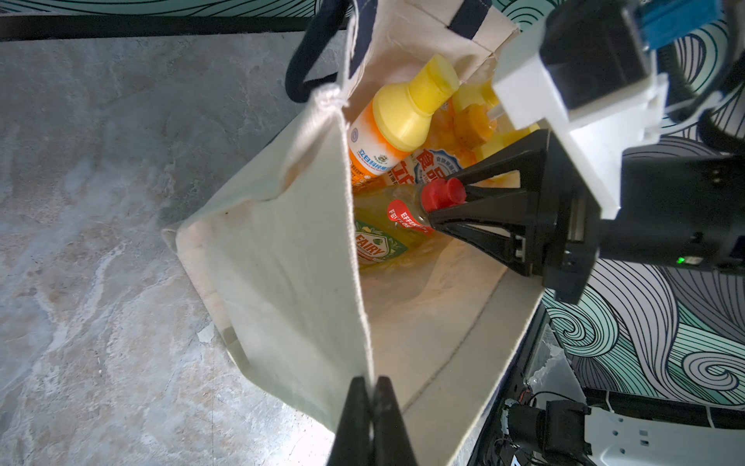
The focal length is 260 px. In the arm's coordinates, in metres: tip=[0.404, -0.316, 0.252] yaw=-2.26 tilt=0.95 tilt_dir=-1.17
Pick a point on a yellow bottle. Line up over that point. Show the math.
Yellow bottle: pixel (383, 238)
Spot straight below the gripper: (249, 352)
Offset right in the image ≈ 0.092 m
Offset up in the image ≈ 0.103 m
Image right, in the arm's axes = (cos(yaw), sin(yaw)) = (cos(-2.26), sin(-2.26)) = (-0.636, -0.772)
Image up, in the arm's axes = (-sin(yaw), cos(yaw)) = (0.772, -0.636)
Move = offset right × image right + offset up × image up = 0.092 × (-0.636, -0.772) + 0.103 × (0.772, -0.636) = (0.021, -0.137) m
New position = tip + move = (0.404, -0.316) + (0.021, -0.137) = (0.425, -0.453) m
Distance to move = √(0.021² + (-0.137)²) = 0.139 m
Lined up to begin with (within 0.02 m)? 0.139 ≥ 0.02, so no
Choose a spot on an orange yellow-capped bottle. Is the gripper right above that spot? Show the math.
Orange yellow-capped bottle: pixel (388, 134)
Spot straight below the gripper: (249, 352)
Offset right in the image ≈ 0.054 m
Offset up in the image ≈ 0.164 m
Image right, in the arm's axes = (cos(yaw), sin(yaw)) = (cos(-2.26), sin(-2.26)) = (-0.636, -0.772)
Image up, in the arm's axes = (-sin(yaw), cos(yaw)) = (0.772, -0.636)
Move = offset right × image right + offset up × image up = 0.054 × (-0.636, -0.772) + 0.164 × (0.772, -0.636) = (0.092, -0.146) m
New position = tip + move = (0.404, -0.316) + (0.092, -0.146) = (0.496, -0.462) m
Distance to move = √(0.092² + (-0.146)²) = 0.173 m
Lined up (within 0.02 m)? 0.173 ≥ 0.02, so no
